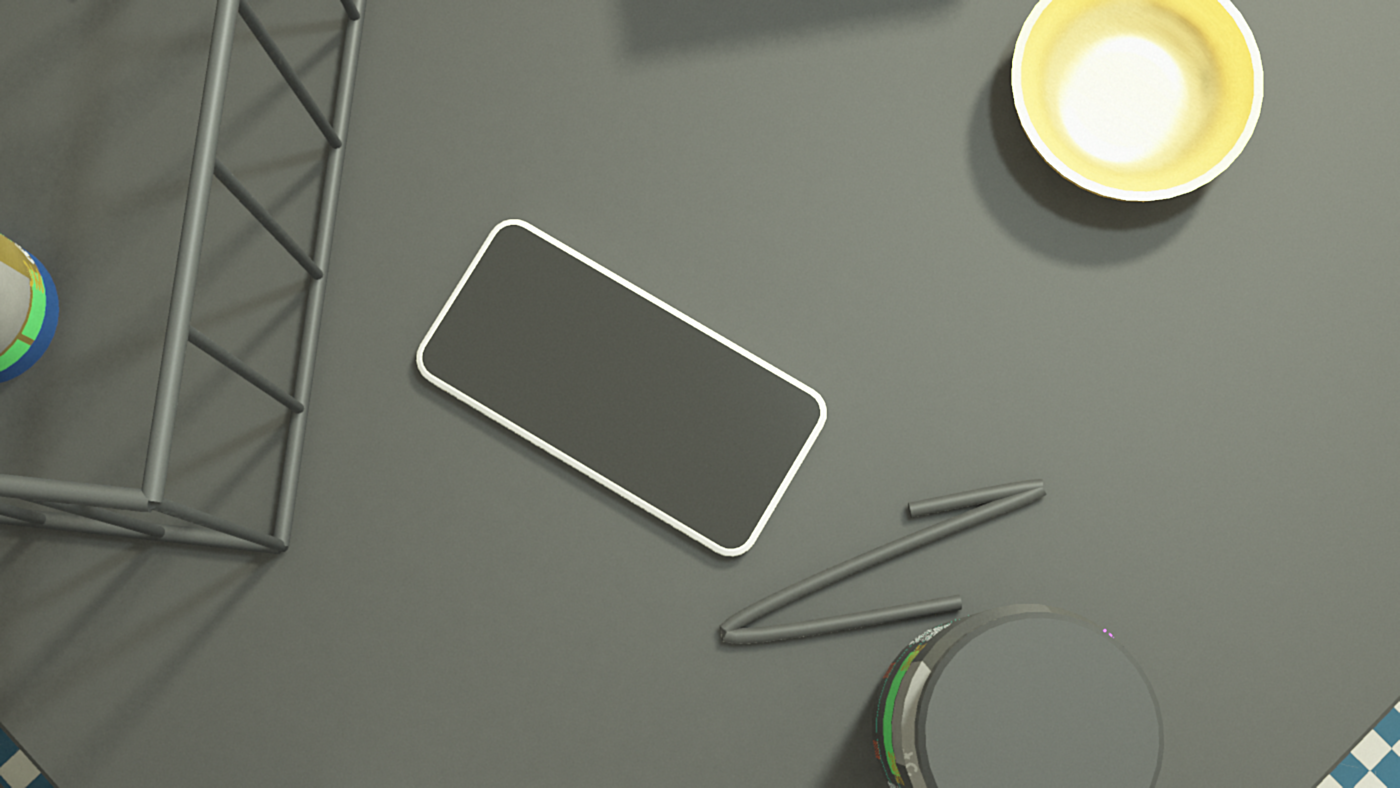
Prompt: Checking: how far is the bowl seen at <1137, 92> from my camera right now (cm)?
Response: 73.4 centimetres

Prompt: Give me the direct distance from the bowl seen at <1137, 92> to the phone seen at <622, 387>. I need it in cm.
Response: 23.1 centimetres

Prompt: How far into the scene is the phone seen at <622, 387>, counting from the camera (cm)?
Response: 71.3 centimetres

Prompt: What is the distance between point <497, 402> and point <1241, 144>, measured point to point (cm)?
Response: 29.5 centimetres

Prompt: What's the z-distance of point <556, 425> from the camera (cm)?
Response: 71.1 centimetres

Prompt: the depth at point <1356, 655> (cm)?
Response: 70.4 centimetres

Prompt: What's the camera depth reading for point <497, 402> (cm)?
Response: 71.2 centimetres

